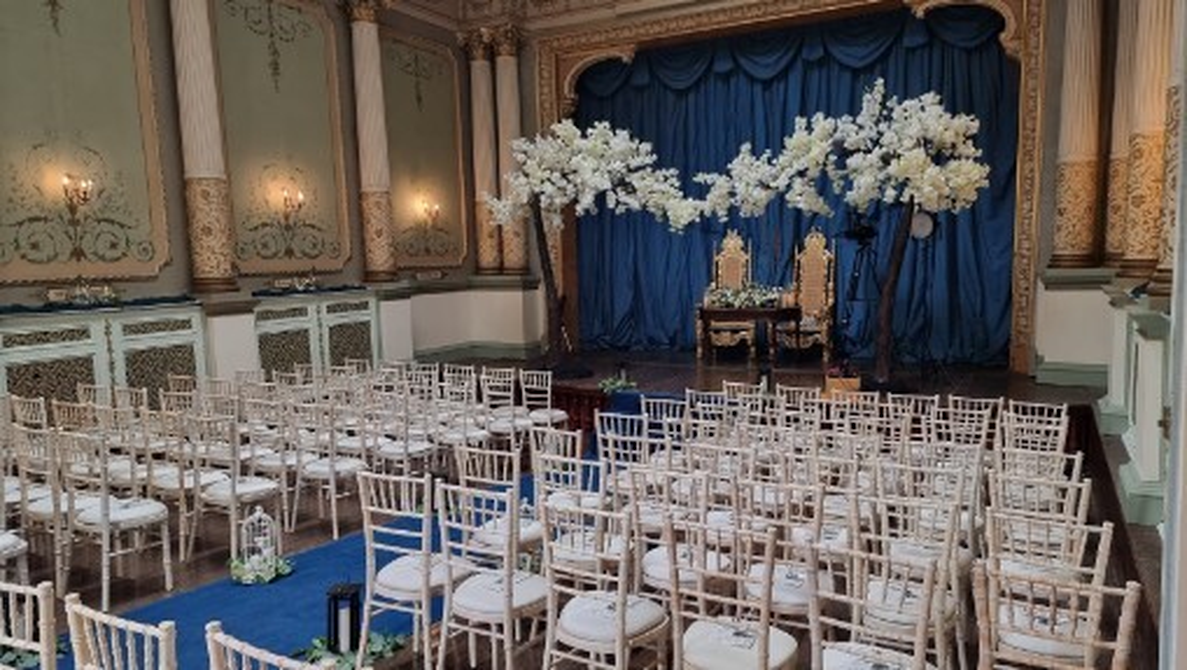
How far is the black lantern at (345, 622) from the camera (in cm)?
380.5
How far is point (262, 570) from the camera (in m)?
4.789
